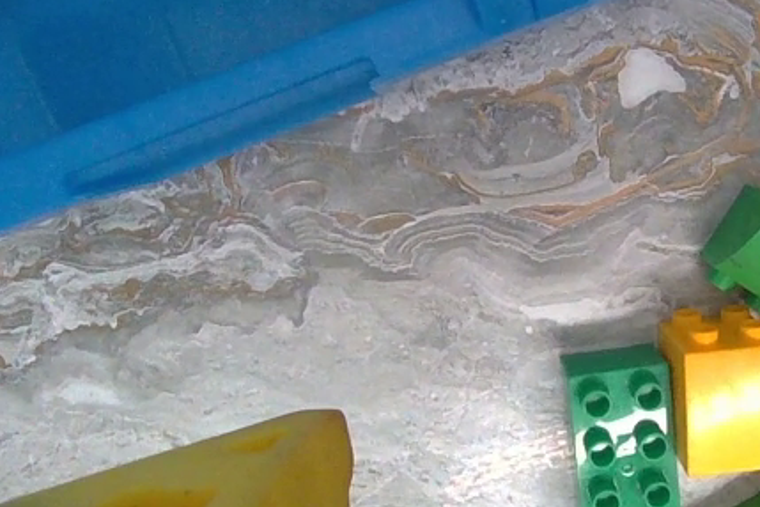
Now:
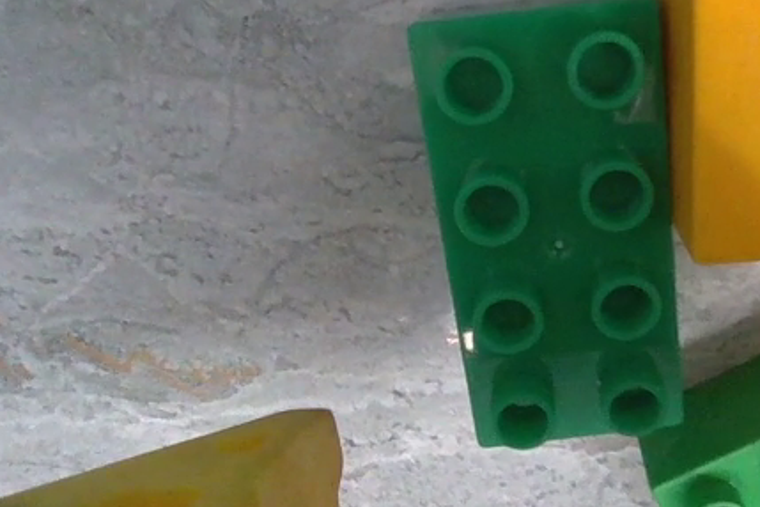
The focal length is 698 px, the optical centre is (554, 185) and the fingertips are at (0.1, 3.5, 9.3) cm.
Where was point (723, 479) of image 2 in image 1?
out of view
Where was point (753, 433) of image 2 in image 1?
out of view
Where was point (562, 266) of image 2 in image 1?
[630, 478]
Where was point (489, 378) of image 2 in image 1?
out of view
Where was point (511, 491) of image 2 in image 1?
out of view
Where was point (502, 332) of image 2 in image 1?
out of view
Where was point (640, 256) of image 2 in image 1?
[664, 473]
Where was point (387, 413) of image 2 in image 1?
out of view
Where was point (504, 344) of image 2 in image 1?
out of view
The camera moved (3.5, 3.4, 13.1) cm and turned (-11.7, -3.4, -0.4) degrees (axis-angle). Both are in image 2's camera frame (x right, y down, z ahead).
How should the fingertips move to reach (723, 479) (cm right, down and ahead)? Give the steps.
In image 1: out of view, so can't triangulate
Depth ≈ 10.9 cm
Right of the camera = (x − centre x) × depth / focal length = (723 − 554) × 10.9 / 698 = 2.6 cm
Down from the camera = (y − centre y) × depth / focal length = (479 − 185) × 10.9 / 698 = 4.6 cm
Offset = (right, down, depth) − fingertips = (2.6, 4.6, 10.9) − (0.1, 3.5, 9.3) = (2.5, 1.1, 1.6) cm
Between the fingers? maybe
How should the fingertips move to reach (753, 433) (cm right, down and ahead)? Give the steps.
In image 1: out of view, so can't triangulate
Depth ≈ 10.9 cm
Right of the camera = (x − centre x) × depth / focal length = (753 − 554) × 10.9 / 698 = 3.1 cm
Down from the camera = (y − centre y) × depth / focal length = (433 − 185) × 10.9 / 698 = 3.9 cm
Offset = (right, down, depth) − fingertips = (3.1, 3.9, 10.9) − (0.1, 3.5, 9.3) = (3.0, 0.4, 1.6) cm
Between the fingers? maybe
